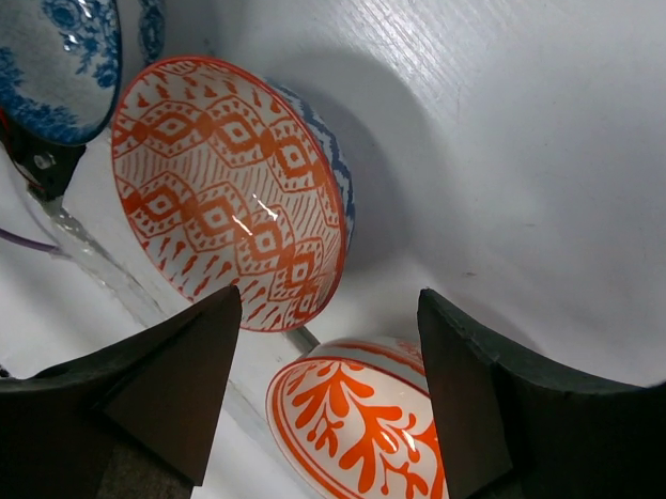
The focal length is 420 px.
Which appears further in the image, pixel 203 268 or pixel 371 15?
pixel 203 268

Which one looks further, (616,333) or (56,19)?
(56,19)

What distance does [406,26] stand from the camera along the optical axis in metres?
0.16

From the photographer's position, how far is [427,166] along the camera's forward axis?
0.18m

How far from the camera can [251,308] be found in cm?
20.1

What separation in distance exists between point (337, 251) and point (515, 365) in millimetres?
85

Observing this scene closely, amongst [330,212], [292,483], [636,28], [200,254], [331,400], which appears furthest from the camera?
[292,483]

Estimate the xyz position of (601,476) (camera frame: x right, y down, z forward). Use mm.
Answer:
(31, 26, 47)

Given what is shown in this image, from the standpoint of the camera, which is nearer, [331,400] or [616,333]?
[616,333]

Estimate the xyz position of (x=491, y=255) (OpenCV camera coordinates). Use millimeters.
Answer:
(70, 3, 184)

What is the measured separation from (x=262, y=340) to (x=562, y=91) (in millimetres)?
220

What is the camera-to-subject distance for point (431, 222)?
0.19 metres

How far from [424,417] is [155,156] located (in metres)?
0.19

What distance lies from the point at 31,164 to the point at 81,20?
12.9 cm

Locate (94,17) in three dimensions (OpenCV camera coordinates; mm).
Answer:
(-122, -119, 214)

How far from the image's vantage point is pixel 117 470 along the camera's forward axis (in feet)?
0.24

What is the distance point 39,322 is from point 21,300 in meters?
0.03

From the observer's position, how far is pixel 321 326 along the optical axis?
0.26 m

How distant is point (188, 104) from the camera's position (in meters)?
0.18

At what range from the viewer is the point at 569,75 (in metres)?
0.14

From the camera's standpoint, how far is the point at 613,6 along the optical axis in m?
0.13

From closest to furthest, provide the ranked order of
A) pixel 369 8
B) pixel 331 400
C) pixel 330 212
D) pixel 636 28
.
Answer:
pixel 636 28 → pixel 369 8 → pixel 330 212 → pixel 331 400

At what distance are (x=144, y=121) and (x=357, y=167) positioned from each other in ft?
0.31
